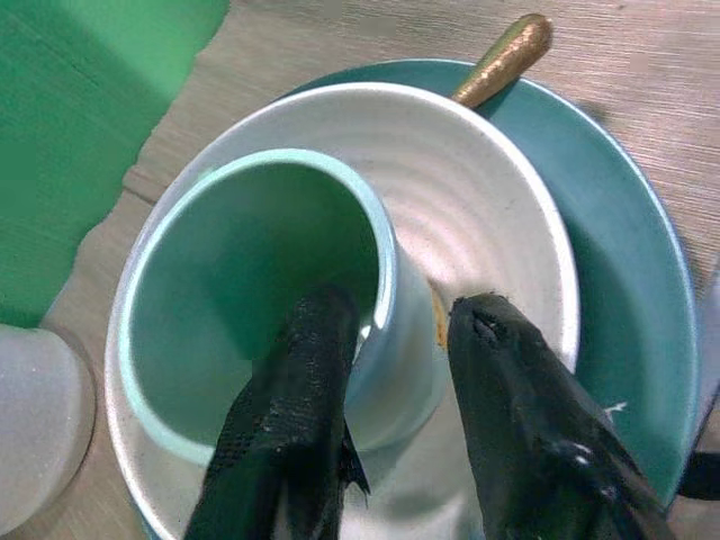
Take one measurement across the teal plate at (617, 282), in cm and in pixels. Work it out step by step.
Actual size ~ 13.0 cm
Endpoints: (545, 89), (684, 459)
Size in the image = sqrt((684 - 545)**2 + (459 - 89)**2) = 395 px
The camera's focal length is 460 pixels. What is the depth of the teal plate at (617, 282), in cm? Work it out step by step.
Distance = focal length * actual size / size in the image = 460 * 13.0 / 395 = 15.1 cm
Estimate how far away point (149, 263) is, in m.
0.122
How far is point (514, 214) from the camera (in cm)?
13.6
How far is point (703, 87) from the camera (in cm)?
18.4
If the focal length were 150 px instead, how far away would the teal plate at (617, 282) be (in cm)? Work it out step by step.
Distance = focal length * actual size / size in the image = 150 * 13.0 / 395 = 4.9 cm
